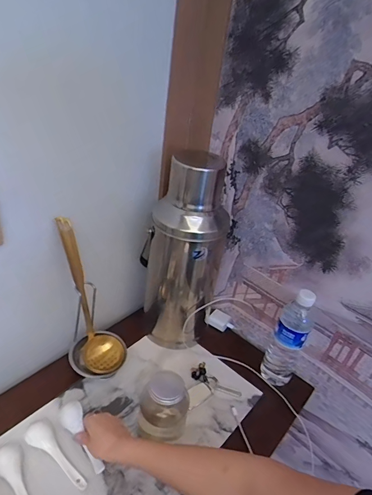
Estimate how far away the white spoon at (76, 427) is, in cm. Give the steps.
Opposite edges: (69, 401), (97, 474)
Real span across the line of sight ≈ 12.7 cm
Span in pixels = √((97 - 69)² + (474 - 401)²) = 78 px
Focal length ≈ 350 px
Distance = focal length × real span / span in pixels = 350 × 12.7 / 78 = 57.0 cm
